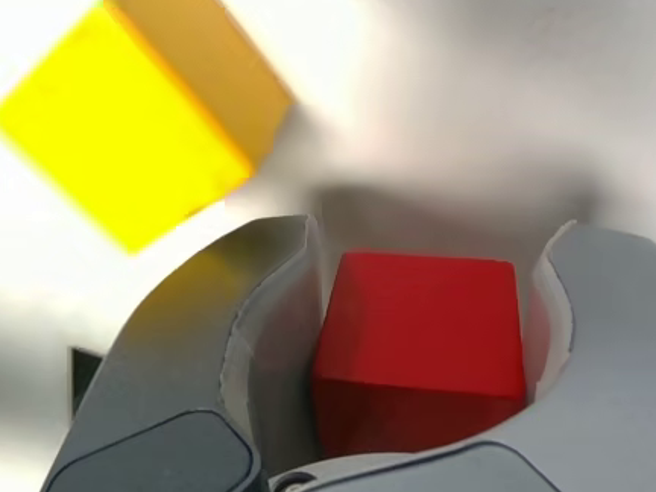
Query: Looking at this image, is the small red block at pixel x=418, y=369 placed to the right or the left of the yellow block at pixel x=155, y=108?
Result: right
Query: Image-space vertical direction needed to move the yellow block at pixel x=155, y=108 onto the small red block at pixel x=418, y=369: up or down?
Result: down
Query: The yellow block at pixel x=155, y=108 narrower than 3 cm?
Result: no
